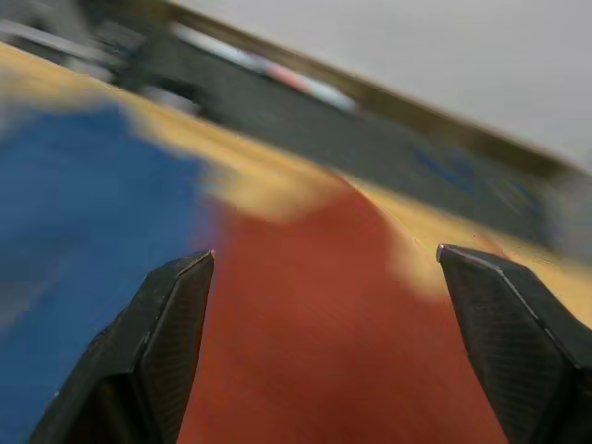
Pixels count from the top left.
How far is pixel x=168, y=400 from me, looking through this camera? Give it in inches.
The distance from the camera to pixel x=168, y=400 is 2.7 in.

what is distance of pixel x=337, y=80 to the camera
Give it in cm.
The z-distance from the camera to pixel x=337, y=80 is 108.1 cm.

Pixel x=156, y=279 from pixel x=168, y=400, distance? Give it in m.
A string stretched from pixel x=156, y=279 to pixel x=168, y=400 would measure 0.024 m.

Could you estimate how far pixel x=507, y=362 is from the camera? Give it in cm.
Pixel x=507, y=362 has a depth from the camera of 7.0 cm.

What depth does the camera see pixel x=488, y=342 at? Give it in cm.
The depth of pixel x=488, y=342 is 7.7 cm.

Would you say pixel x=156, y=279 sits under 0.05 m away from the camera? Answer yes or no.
no

